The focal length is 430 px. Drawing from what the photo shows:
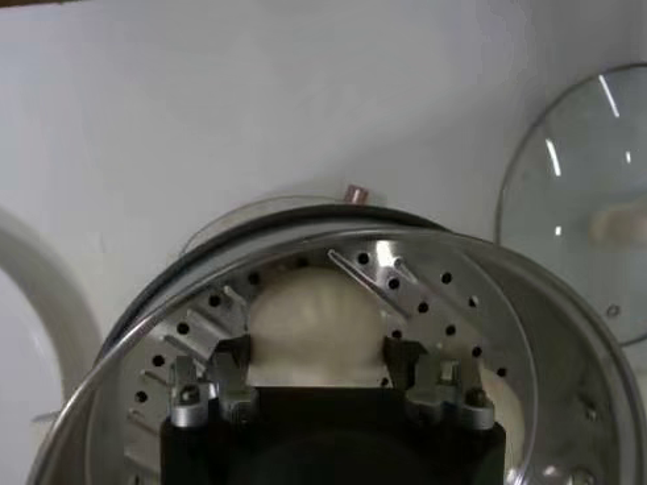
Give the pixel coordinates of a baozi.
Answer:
[315,323]

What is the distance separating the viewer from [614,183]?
0.44 m

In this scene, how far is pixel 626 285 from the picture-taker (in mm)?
466

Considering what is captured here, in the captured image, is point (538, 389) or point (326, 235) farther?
point (538, 389)

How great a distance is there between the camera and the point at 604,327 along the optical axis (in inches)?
8.01

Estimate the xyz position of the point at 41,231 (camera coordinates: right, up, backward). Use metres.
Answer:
(-0.228, 0.009, -0.333)

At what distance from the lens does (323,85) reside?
36.4cm

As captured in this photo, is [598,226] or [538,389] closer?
[538,389]

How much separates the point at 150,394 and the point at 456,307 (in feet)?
0.62

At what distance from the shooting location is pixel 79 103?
1.063 feet

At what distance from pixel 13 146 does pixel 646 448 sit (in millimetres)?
448

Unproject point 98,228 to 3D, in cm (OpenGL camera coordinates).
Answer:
(-18.6, 1.1, -34.3)

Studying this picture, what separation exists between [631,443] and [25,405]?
16.41 inches

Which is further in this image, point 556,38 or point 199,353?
point 556,38

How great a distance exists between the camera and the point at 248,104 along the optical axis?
13.90 inches

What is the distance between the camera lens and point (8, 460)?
1.136ft

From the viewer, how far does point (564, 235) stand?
1.447 feet

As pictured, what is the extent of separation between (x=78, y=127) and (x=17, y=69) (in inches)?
2.28
